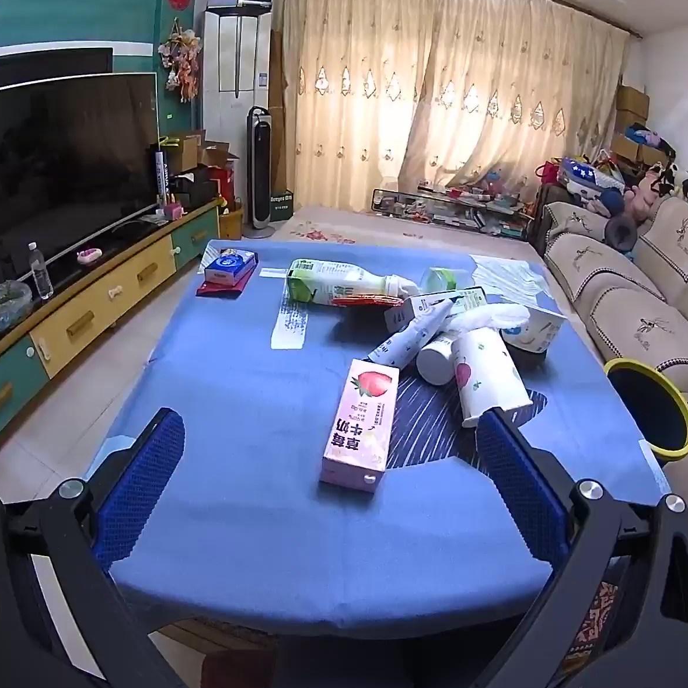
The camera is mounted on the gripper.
Question: Image question: is the green-and-white bottle up or down from the pink strawberry milk carton at 361,424?
Answer: Up.

Question: Is the pink strawberry milk carton at 361,424 too wide for the robot's fingers, which open to 10 cm? (yes/no)
Answer: No.

Question: Pretend the robot grabs the TV and brings it to the green-and-white bottle. Does the gripper carry it left or right in the frame?
Answer: Right.

Question: In this photo, would you say the pink strawberry milk carton at 361,424 is down or up from the TV?
Answer: Down.

Question: answer left or right: which way must the blue box at 230,266 move to be horizontally centred in the image?
Answer: Right.

Question: Pick the pink strawberry milk carton at 361,424 as your reference: is the TV to the left or to the right in the frame?
Answer: Left.

Question: Is the green-and-white bottle at a smaller or larger distance from the camera than the TV? Say closer or farther.
Answer: Closer.

Question: To get the pink strawberry milk carton at 361,424 onto the blue box at 230,266, is the required image direction down or up?
Answer: Up.

